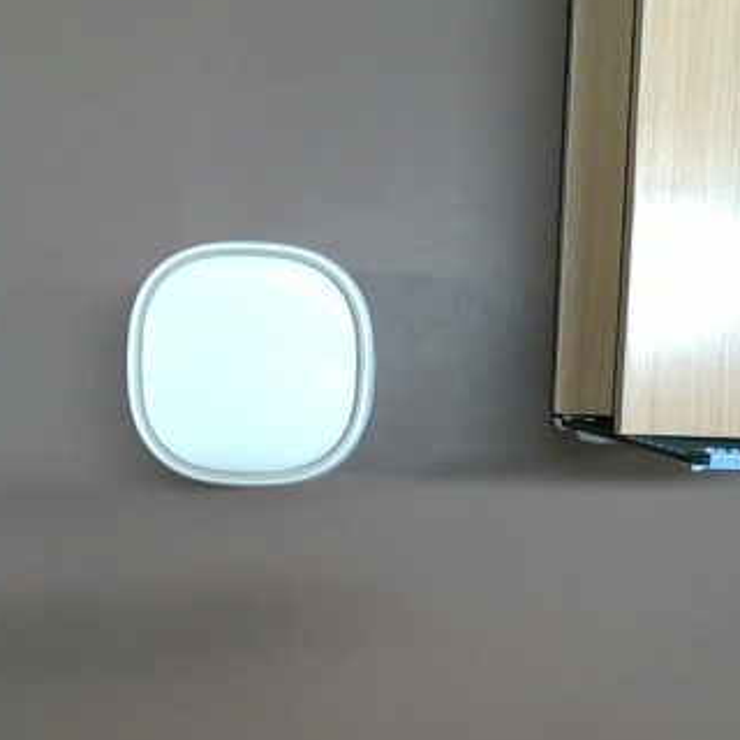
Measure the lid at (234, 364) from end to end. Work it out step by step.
Actual size ≈ 13.1 cm
Edge pixels: (128, 364), (373, 364)
Size in the image = 373 - 128 = 245 px
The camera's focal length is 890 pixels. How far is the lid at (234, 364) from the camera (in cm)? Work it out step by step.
Depth = focal length * actual size / size in the image = 890 * 13.1 / 245 = 47.6 cm
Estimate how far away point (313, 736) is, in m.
0.64
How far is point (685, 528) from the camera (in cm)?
63.7
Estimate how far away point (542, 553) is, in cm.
63.5
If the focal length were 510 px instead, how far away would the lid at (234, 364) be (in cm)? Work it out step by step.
Depth = focal length * actual size / size in the image = 510 * 13.1 / 245 = 27.3 cm
